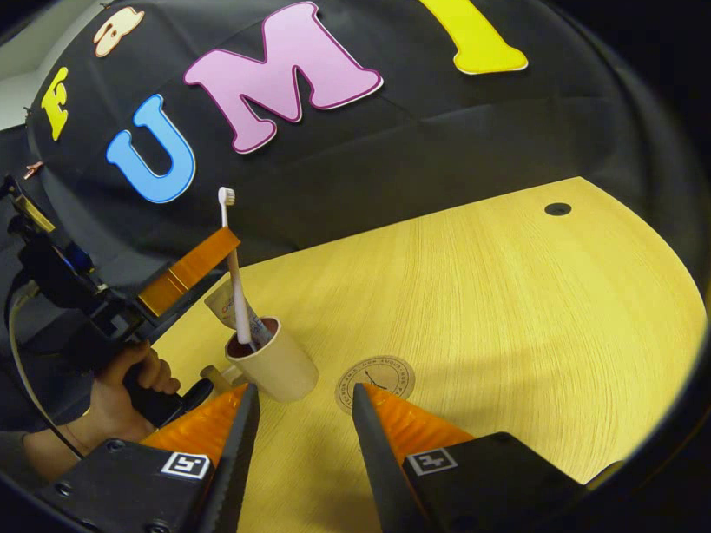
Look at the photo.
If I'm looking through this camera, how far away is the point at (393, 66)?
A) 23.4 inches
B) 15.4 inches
B
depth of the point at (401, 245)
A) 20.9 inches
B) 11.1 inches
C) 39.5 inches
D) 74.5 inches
A
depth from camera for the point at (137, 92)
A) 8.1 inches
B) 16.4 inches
B
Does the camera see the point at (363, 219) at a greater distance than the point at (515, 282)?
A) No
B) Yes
B
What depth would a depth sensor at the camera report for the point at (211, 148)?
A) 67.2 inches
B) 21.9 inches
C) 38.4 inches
B
